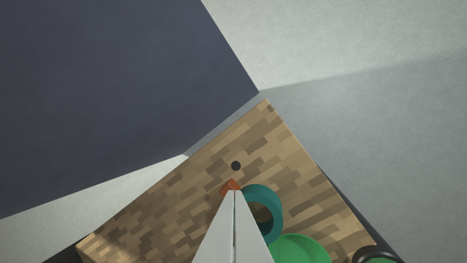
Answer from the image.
Question: Tell me the distance from the viewpoint to the coin. Round it.
Answer: Approximately 15 in.

Question: from the fingertips, is the bowl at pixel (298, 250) under 30 in away
Reply YES or NO.
Answer: YES.

Question: Which horizontal and vertical shift centers the end effector on the roll of tape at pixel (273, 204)? Round it.
Answer: Adjust 3 in right and 6 in down.

Question: Is the spot at pixel (55, 93) less than 8 in from the gripper's fingertips? Reply YES or NO.
Answer: NO.

Question: How far is the roll of tape in front of your fingers, counting only the direction they point? Round it.
Answer: 6 in in the pointing direction.

Question: How far is the block from where the fingertips are? Round it.
Answer: 9 in, roughly.

Question: The distance from the gripper fingertips to the spot at pixel (56, 66) is what? Round it.
Answer: roughly 12 in

Question: If the jaws kept going straight ahead, would they pass within 2 in of the coin? Reply YES or NO.
Answer: NO.

